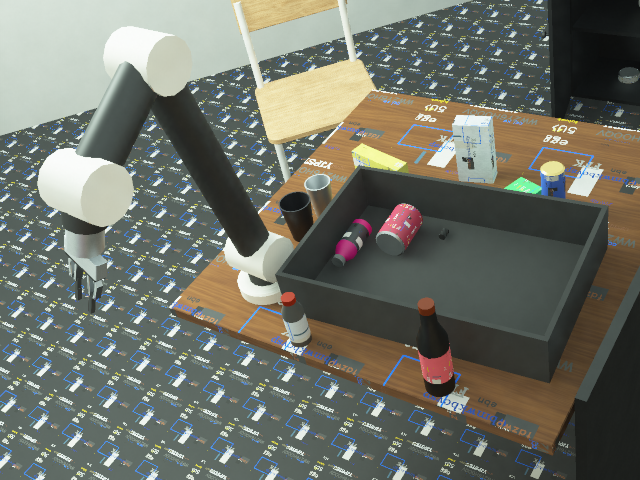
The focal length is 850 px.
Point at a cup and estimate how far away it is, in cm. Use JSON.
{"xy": [297, 213], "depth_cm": 202.4}
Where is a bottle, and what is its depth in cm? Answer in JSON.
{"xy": [351, 242], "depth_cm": 198.4}
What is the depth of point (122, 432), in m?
2.779
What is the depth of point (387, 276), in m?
1.940
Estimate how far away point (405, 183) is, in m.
2.031
